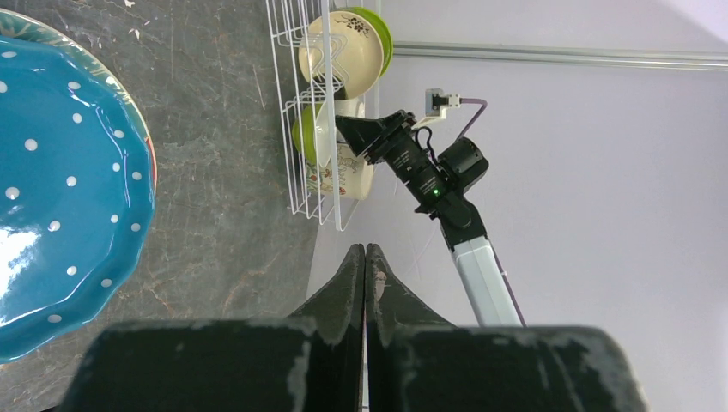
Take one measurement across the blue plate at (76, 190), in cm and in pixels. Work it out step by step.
Actual size ≈ 18.9 cm
Opposite edges: (76, 64), (76, 327)
Size in pixels = 327 − 64 = 263 px
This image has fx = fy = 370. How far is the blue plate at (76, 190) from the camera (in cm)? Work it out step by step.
Distance from the camera = focal length × actual size ÷ size in pixels = 370 × 18.9 ÷ 263 = 26.6 cm
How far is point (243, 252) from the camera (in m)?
0.564
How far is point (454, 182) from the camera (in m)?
0.561
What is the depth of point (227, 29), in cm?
46.0
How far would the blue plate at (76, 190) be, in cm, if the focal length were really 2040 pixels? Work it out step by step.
Distance from the camera = focal length × actual size ÷ size in pixels = 2040 × 18.9 ÷ 263 = 146.6 cm
